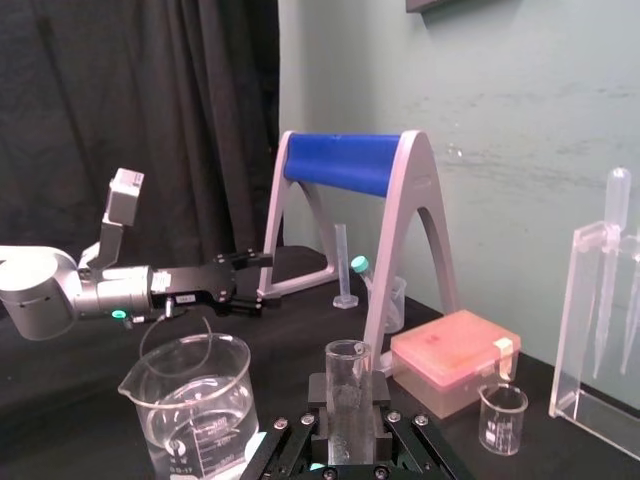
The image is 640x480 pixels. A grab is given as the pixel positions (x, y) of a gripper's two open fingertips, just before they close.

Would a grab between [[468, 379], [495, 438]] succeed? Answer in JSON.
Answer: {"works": false, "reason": "blocked"}

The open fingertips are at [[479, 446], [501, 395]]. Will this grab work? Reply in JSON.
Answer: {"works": true}

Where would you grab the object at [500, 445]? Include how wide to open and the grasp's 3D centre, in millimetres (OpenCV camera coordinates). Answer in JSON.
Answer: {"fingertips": [[465, 414], [537, 432]], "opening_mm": 61, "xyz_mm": [161, 162, 357]}

